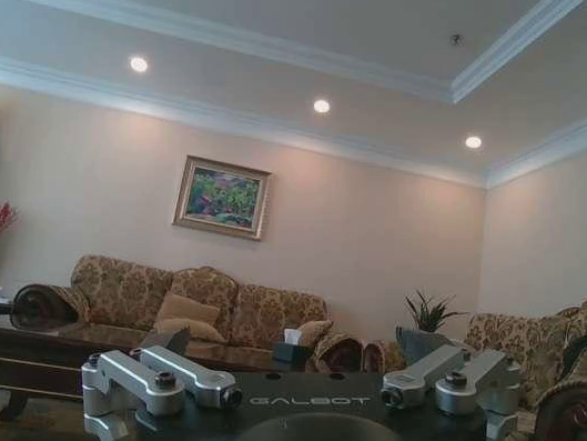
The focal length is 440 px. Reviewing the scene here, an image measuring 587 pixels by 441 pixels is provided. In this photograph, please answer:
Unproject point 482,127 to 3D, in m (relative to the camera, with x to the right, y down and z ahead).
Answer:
(1.576, -0.779, 3.722)

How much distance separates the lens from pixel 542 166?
3.823 m

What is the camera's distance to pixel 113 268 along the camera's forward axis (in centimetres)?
333.8

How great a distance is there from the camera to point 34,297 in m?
2.611

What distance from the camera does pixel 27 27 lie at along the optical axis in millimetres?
3210

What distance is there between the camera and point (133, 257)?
3648 mm

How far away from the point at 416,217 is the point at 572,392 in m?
3.003

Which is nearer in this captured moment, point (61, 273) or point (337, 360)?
point (337, 360)

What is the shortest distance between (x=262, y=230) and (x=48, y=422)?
2.275 meters

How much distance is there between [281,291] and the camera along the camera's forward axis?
360.3 cm

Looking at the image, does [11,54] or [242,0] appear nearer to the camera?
[242,0]

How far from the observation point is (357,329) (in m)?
3.908

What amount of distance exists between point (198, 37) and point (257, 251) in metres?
1.813

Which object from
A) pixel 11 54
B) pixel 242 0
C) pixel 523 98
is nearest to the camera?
pixel 242 0

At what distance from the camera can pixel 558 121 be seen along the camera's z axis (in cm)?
348.8

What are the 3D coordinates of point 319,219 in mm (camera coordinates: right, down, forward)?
(234, -7, 4079)

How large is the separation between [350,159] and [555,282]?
2.019 m

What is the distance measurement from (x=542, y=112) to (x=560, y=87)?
36.1cm

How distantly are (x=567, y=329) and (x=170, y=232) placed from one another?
115.94 inches

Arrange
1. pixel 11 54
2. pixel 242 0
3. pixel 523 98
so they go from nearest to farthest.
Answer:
1. pixel 242 0
2. pixel 523 98
3. pixel 11 54

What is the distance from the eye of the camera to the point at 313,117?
156.63 inches

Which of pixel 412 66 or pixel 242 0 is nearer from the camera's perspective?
pixel 242 0

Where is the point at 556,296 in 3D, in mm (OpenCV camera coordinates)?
(1997, 576, 3349)
